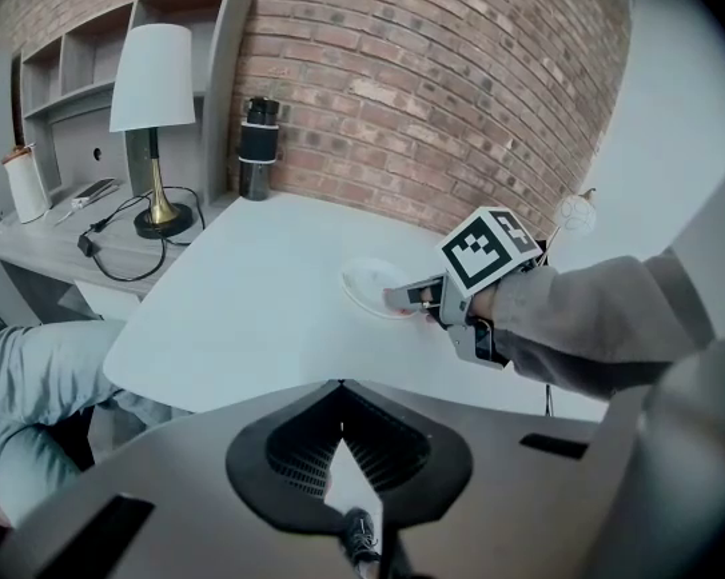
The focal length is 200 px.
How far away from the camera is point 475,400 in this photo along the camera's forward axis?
250 mm

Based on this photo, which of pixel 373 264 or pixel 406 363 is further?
pixel 373 264

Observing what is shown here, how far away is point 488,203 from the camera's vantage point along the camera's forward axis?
66.1cm

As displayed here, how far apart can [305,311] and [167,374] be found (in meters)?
0.179

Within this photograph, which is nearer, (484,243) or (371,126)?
(484,243)

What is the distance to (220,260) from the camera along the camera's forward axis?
0.271 meters

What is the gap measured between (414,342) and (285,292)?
0.662 feet

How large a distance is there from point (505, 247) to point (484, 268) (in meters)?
0.027

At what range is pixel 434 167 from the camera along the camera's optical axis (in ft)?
1.836

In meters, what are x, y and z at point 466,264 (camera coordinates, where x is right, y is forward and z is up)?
(0.101, 0.187, 0.023)

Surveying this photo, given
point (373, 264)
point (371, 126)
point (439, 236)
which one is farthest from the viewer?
point (439, 236)

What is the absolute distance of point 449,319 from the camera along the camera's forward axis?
21.1cm

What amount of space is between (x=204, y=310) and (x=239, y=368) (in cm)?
9.3

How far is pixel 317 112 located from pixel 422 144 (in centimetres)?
31.0

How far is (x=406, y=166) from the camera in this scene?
0.549 m

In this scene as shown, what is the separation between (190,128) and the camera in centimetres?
32.4

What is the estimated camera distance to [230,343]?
0.193 metres

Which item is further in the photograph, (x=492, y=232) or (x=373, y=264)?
(x=373, y=264)

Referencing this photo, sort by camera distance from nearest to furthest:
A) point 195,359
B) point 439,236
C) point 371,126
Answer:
point 195,359 → point 371,126 → point 439,236

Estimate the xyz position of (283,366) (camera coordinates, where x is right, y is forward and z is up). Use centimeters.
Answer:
(-8.4, 20.1, -8.4)

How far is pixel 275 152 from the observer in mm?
409

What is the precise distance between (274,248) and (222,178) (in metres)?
0.351

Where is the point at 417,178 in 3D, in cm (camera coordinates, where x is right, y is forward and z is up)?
(17.7, 57.8, 34.6)
